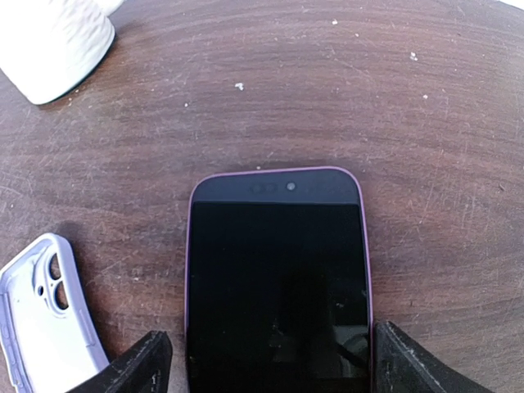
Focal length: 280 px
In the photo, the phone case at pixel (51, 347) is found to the left of the gripper.
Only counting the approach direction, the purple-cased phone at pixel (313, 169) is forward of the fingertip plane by 48 millimetres.
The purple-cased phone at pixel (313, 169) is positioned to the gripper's right.
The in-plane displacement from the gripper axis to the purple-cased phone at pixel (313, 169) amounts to 18 millimetres right and 50 millimetres up.
